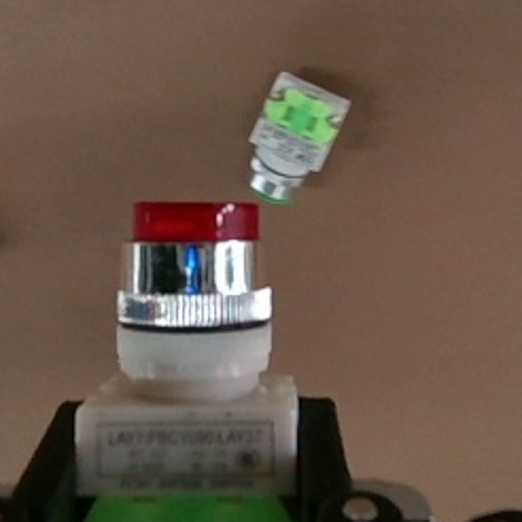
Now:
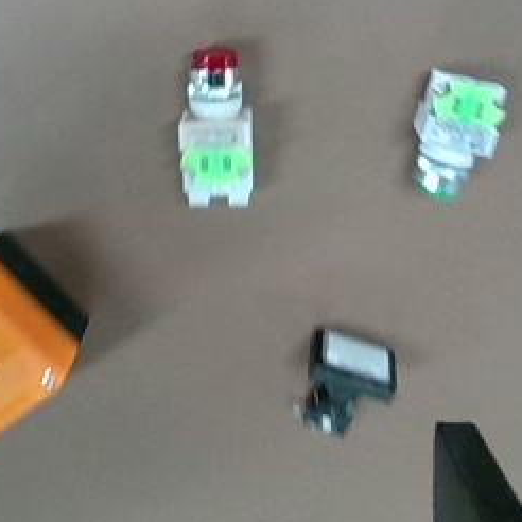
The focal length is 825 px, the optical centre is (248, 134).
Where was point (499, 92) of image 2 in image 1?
[340, 109]
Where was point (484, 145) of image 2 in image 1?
[313, 159]
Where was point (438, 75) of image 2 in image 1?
[282, 78]
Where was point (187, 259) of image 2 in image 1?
[38, 198]
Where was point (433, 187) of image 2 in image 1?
[261, 189]
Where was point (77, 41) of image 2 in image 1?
out of view
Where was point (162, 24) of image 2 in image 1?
out of view
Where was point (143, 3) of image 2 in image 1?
out of view
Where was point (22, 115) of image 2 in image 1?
out of view
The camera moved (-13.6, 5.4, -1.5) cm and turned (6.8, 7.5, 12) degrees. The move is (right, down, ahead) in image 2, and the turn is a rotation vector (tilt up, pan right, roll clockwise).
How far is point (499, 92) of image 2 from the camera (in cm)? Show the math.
In image 1: (340, 109)
Lens distortion: small
Without the rotation = (340, 109) rotated by (-6.8, -7.5, -12) degrees = (235, 199)
Parallax in x = 235 - 499 = -264 px
Pixels from centre = 235 - 248 = -13 px
Depth = (focal length * move right - pixels from centre * move ahead) / parallax = (825 * (-13.6) - (-13) * (-1.5)) / (-264) = (-11220 - 19.5) / (-264) = -11239.5 / (-264) = 42.6 cm
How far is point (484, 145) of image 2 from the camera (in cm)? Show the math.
In image 1: (313, 159)
Lens distortion: small
Without the rotation = (313, 159) rotated by (-6.8, -7.5, -12) degrees = (220, 254)
Parallax in x = 220 - 484 = -264 px
Pixels from centre = 220 - 248 = -28 px
Depth = (focal length * move right - pixels from centre * move ahead) / parallax = (825 * (-13.6) - (-28) * (-1.5)) / (-264) = (-11220 - 42) / (-264) = -11262 / (-264) = 42.7 cm
